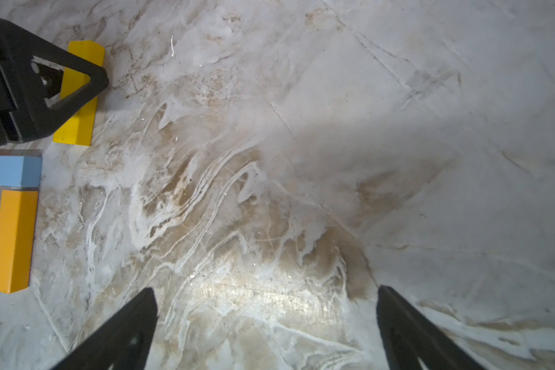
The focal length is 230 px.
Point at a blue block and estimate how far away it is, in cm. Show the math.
Pixel: (10, 171)
Opposite edges: (12, 186), (13, 156)
Size in pixels = √((13 - 12)² + (186 - 156)²) = 30 px
True size ≈ 2.8 cm
Distance = focal length × true size / size in pixels = 230 × 2.8 / 30 = 21.5 cm
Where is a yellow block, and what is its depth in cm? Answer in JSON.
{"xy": [17, 219], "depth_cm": 21.9}
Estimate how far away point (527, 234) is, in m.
0.123
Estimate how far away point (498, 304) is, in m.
0.125
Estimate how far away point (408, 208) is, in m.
0.140
